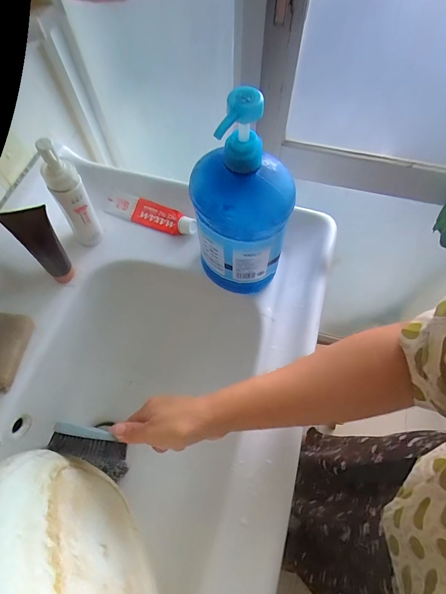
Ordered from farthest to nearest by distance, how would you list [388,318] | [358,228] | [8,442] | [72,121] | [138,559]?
[388,318]
[358,228]
[72,121]
[8,442]
[138,559]

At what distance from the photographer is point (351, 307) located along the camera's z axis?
0.995 meters

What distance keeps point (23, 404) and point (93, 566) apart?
0.241 metres

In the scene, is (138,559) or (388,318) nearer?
(138,559)

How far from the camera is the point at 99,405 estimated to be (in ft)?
1.664

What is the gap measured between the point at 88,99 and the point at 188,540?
2.285 feet

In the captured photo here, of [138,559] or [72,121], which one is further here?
[72,121]

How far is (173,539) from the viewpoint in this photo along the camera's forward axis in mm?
444

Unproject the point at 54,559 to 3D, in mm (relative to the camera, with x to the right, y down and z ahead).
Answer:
(-129, 202, 249)

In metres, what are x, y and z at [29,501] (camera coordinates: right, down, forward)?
(-0.164, 0.173, 0.275)

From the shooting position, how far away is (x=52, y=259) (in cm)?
43.3

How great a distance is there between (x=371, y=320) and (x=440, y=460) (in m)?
0.744

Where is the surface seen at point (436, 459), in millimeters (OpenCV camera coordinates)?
(220, 168, 335)

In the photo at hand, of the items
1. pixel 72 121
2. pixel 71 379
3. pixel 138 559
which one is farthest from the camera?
pixel 72 121

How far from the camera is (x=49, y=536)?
0.858ft

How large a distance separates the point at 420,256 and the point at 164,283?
594 millimetres

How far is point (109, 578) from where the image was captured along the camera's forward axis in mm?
284

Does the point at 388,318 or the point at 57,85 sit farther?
the point at 388,318

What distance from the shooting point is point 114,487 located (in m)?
0.388

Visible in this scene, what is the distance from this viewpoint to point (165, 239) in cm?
51.2

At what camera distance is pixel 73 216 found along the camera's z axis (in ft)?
1.448

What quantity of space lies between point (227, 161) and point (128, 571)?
0.399 metres

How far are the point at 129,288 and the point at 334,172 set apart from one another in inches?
15.71
